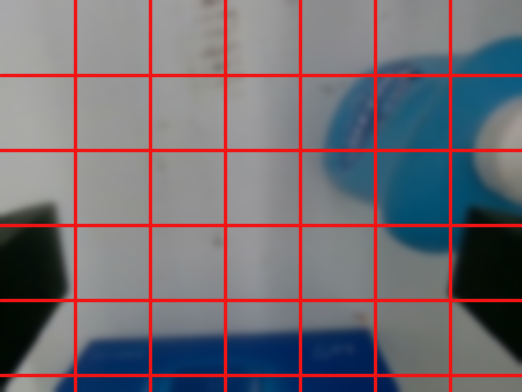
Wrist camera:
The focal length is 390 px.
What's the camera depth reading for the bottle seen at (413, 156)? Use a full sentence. The distance between the lens and the bottle seen at (413, 156) is 150 mm.
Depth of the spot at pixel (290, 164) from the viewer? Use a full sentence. The distance from the camera to the spot at pixel (290, 164) is 307 mm.
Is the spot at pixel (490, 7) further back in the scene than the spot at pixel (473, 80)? yes
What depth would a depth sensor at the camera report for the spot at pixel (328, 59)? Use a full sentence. Seen from the camera, the spot at pixel (328, 59) lies at a depth of 290 mm.
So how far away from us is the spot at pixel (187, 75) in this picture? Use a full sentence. Measured from the camera, the spot at pixel (187, 75) is 289 mm away.
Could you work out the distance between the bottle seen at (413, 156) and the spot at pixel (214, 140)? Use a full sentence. The vector from the bottle seen at (413, 156) to the spot at pixel (214, 140) has a length of 179 mm.
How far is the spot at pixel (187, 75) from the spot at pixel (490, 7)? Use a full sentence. The vector from the spot at pixel (187, 75) to the spot at pixel (490, 7) has a length of 212 mm.
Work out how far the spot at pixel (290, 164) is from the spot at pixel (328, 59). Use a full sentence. In the real scene, the spot at pixel (290, 164) and the spot at pixel (328, 59) are separated by 80 mm, point to point.
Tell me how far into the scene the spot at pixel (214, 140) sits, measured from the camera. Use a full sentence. In camera coordinates, the spot at pixel (214, 140) has a depth of 301 mm.
